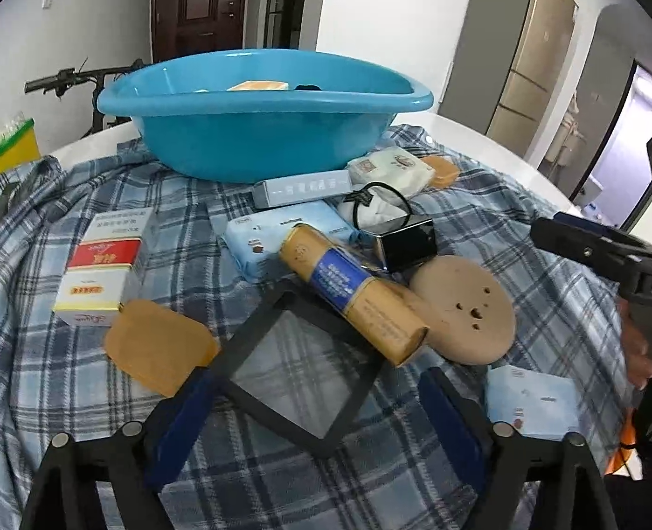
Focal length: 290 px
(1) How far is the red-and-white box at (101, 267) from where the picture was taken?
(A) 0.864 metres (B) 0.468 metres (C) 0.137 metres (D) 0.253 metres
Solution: C
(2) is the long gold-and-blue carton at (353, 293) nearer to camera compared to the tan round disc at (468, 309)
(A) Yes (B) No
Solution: A
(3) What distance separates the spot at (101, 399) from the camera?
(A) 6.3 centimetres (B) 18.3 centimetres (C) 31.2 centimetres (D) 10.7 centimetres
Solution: D
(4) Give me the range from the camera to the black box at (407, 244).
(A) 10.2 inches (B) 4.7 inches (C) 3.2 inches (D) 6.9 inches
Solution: D
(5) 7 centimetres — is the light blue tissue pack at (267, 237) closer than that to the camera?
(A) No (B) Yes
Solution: A
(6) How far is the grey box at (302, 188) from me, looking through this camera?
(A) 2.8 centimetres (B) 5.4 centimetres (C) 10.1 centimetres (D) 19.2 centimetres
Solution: D
